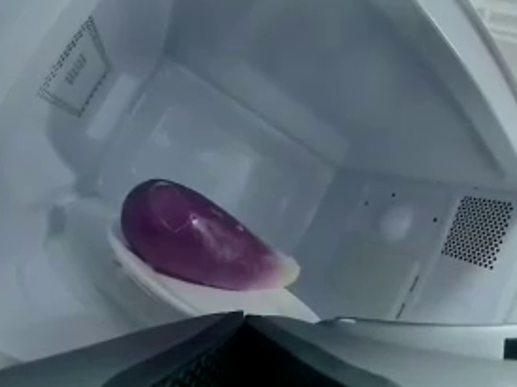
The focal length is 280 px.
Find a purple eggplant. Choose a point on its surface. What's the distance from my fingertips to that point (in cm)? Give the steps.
Where the fingertips would meet: pixel (271, 298), depth ≈ 11.0 cm
Purple eggplant: pixel (172, 227), depth ≈ 13.6 cm
Forward = object depth - fingertip depth = 13.6 - 11.0 = 2.6 cm
Right of the fingertips ≈ -4.7 cm
Down from the fingertips ≈ -2.4 cm
Distance = √(forward² + right² + down²) = √(2.6² + (-4.7)² + (-2.4)²) = 5.9 cm
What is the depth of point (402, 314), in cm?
20.9
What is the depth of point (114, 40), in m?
0.18
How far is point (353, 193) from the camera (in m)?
0.33
